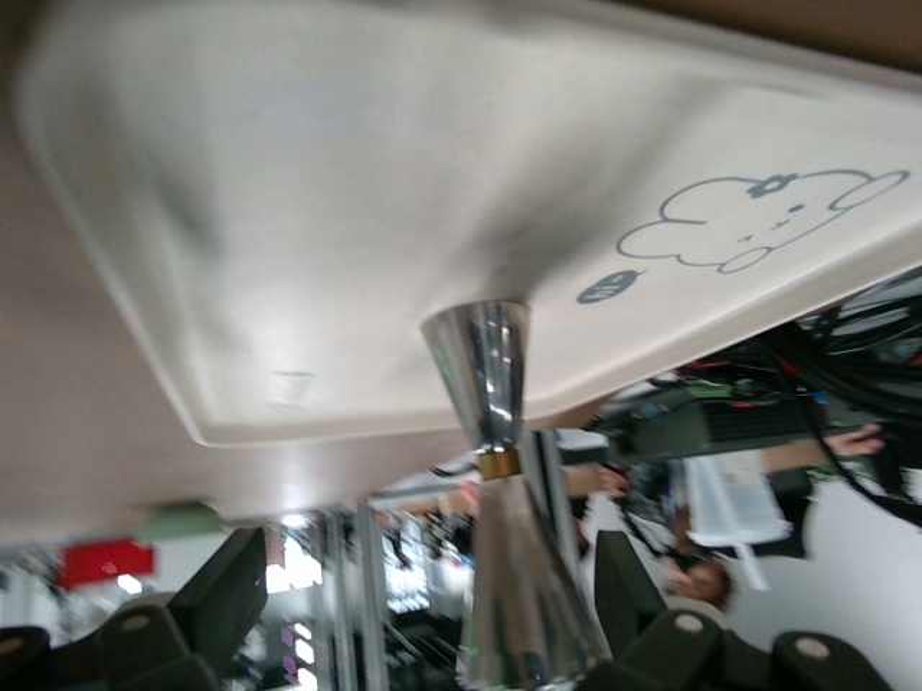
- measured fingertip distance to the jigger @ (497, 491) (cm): 3.2
